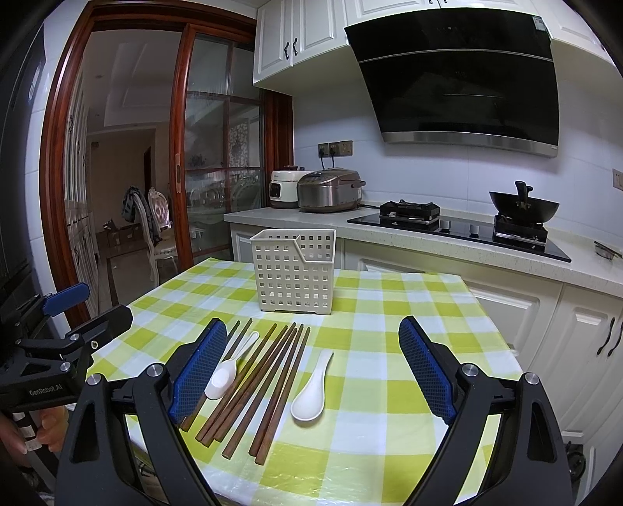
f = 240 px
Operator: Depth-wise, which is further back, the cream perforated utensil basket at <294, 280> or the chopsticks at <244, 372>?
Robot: The cream perforated utensil basket
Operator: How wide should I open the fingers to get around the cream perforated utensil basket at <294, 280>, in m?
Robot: 0.146 meters
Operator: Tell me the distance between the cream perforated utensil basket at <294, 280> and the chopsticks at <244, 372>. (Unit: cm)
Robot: 19.1 centimeters
